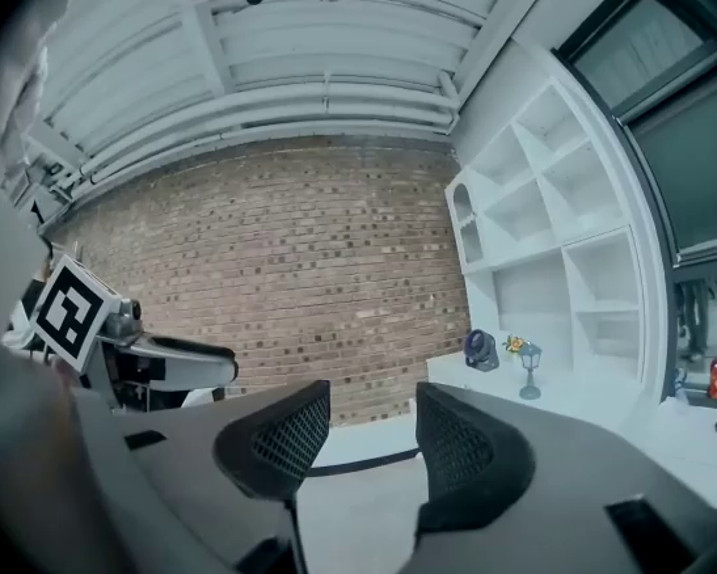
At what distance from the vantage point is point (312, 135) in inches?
54.08

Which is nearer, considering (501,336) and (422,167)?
(501,336)

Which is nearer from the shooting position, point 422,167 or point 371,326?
point 371,326

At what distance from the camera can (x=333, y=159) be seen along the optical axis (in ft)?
4.471

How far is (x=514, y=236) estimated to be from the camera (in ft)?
3.193

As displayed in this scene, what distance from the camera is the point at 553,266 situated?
2.645 feet

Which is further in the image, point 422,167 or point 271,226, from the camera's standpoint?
point 422,167

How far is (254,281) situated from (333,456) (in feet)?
4.199

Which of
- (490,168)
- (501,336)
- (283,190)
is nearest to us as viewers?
(490,168)

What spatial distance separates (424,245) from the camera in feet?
4.435

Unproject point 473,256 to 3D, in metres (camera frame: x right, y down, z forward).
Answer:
(0.743, -0.201, 1.160)

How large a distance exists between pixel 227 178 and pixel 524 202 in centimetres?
196.4

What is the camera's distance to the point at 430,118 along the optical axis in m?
1.195

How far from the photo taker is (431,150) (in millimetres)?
1471

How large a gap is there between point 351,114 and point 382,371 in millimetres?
1870

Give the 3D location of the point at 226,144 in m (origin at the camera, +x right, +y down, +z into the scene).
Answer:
(-1.101, -1.161, 1.273)

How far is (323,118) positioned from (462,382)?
6.199 feet

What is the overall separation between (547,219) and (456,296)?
77.0 centimetres

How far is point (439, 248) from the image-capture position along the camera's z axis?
1.362m

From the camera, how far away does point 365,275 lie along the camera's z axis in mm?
1286

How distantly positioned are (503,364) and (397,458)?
38.74 inches

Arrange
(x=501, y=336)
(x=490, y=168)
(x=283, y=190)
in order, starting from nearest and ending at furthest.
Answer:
(x=490, y=168) → (x=501, y=336) → (x=283, y=190)

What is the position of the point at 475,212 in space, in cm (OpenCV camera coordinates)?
(67.0, -43.2, 100.4)
